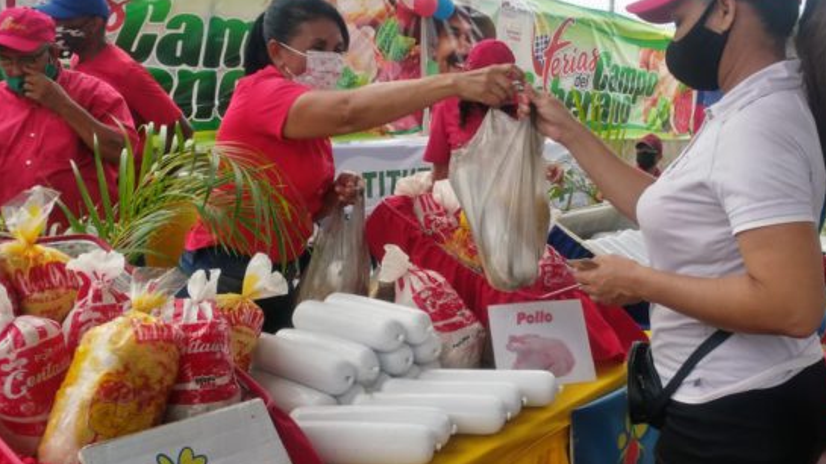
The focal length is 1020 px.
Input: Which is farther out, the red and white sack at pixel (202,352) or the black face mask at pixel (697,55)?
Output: black face mask
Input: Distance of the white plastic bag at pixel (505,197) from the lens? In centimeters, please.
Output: 213.5
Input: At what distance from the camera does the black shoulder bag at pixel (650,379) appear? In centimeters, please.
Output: 181.6
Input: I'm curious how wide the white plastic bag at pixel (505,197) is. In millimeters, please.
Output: 179
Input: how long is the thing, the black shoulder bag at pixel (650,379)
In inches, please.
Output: 8.5
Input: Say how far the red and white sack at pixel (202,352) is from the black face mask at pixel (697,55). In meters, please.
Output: 0.943
